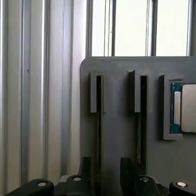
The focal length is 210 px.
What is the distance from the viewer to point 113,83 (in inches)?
7.68

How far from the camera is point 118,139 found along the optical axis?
0.20m

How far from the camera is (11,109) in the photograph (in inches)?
7.83

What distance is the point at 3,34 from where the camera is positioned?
198mm

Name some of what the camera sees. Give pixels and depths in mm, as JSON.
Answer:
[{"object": "ram", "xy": [98, 134], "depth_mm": 188}, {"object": "ribbed aluminium table", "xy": [0, 107], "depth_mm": 198}, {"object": "flat grey plastic parts tray", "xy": [117, 128], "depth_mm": 195}]

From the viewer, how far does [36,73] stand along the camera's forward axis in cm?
20.0

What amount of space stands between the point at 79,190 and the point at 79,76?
4.89 inches

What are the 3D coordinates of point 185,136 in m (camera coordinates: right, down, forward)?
(0.082, 0.036, 0.197)

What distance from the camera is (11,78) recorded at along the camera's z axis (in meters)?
0.20

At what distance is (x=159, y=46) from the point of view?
0.20 m

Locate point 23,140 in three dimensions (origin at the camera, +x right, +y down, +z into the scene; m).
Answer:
(-0.074, 0.042, 0.200)

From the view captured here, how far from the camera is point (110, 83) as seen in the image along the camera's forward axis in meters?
0.20

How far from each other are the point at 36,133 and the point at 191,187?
0.14 meters

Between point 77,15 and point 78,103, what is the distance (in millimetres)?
84

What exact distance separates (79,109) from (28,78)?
2.30 inches
